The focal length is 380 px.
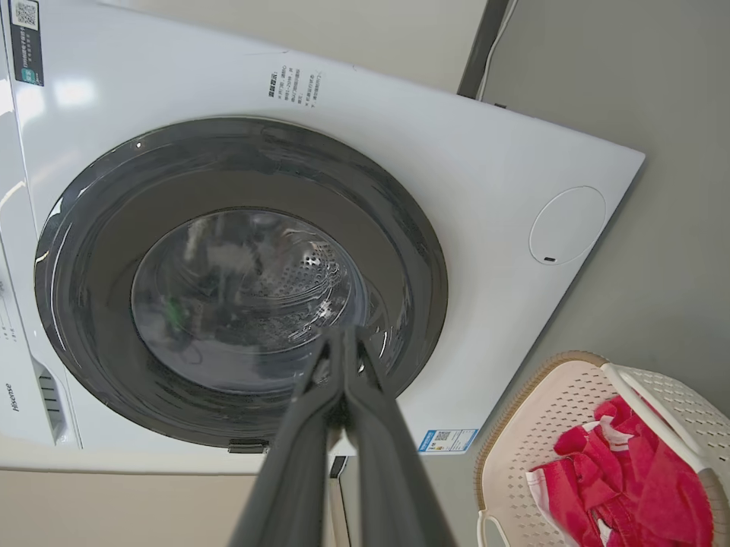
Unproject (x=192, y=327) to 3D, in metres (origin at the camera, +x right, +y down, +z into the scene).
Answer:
(-0.251, 0.078, 0.531)

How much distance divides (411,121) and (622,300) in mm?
366

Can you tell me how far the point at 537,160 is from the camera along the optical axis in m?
0.48

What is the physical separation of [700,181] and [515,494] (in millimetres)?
461

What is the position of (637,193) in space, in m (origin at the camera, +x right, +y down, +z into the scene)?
(0.350, -0.102, 0.520)

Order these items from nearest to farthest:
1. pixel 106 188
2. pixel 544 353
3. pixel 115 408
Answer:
pixel 106 188, pixel 115 408, pixel 544 353

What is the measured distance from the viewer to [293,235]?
0.49 meters

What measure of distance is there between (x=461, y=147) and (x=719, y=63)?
0.948 feet

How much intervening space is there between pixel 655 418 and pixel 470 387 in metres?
0.36

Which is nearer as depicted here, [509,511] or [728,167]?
[728,167]

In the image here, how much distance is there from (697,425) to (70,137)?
2.117 ft

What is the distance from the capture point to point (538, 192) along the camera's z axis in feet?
1.63

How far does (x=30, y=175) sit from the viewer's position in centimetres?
37.5

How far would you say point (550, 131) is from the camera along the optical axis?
1.516ft

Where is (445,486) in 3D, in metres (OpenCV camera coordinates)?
(0.184, 0.494, 0.851)

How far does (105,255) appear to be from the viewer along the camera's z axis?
40.2cm

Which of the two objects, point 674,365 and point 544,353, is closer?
point 674,365

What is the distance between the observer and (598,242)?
0.57 meters

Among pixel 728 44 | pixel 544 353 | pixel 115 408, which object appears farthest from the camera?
pixel 544 353

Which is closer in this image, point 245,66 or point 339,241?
point 245,66

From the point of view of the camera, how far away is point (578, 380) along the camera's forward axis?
46.4cm

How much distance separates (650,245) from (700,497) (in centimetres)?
28.8

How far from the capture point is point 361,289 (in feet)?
1.67
